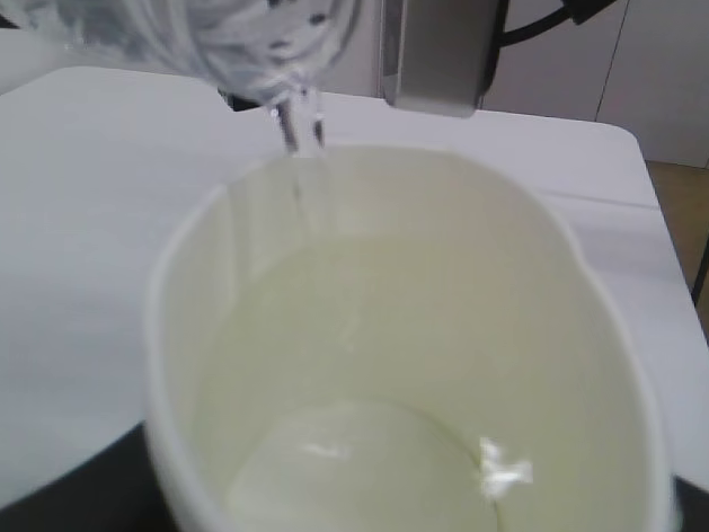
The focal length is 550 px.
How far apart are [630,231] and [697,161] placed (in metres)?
1.788

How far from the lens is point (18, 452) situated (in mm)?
218

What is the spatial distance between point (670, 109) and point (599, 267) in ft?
5.745

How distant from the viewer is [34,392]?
241 mm

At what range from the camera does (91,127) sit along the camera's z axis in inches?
17.89

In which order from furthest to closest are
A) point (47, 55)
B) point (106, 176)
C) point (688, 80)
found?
1. point (688, 80)
2. point (47, 55)
3. point (106, 176)

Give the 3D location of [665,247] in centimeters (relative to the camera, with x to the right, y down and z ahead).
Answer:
(18.4, -1.1, 33.2)

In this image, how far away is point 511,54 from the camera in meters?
1.782

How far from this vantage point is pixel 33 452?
0.218 m

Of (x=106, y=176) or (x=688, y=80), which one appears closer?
(x=106, y=176)

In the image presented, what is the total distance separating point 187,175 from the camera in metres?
0.392

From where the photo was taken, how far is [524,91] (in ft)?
6.028

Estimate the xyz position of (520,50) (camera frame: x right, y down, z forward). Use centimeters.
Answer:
(53.1, -69.2, 176.8)

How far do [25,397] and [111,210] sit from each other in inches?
5.87

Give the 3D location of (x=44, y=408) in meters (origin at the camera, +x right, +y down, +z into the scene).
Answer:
(-0.128, 0.059, 0.234)

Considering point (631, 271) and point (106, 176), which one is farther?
point (106, 176)

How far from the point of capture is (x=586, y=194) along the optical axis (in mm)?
377

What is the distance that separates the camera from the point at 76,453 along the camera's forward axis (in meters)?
0.217

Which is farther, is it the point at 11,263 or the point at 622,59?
the point at 622,59

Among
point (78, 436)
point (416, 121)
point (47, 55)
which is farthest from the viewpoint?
point (47, 55)

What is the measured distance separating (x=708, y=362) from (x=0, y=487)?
29.9cm

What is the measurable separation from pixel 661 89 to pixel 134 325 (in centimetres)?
189.6

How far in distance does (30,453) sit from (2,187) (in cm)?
23.2
